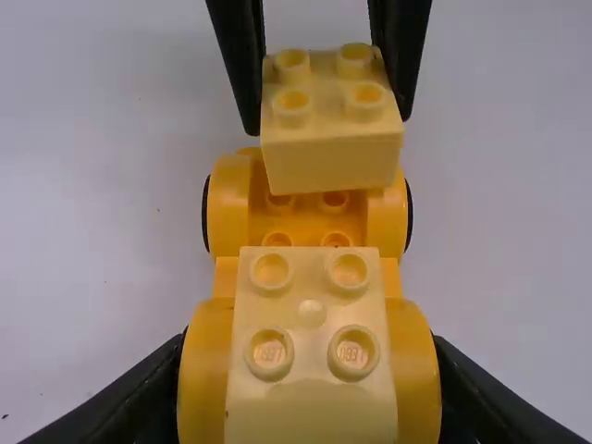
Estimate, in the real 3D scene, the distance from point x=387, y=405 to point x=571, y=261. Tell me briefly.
Straight line: 0.100 metres.
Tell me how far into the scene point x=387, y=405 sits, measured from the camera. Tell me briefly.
0.067 metres, roughly.
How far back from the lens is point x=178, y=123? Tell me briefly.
0.162 metres, roughly.
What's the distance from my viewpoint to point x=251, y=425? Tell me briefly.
I'd say 0.066 metres.
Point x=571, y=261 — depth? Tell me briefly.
That's 0.125 metres.
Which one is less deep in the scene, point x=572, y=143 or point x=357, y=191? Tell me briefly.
Going with point x=357, y=191.
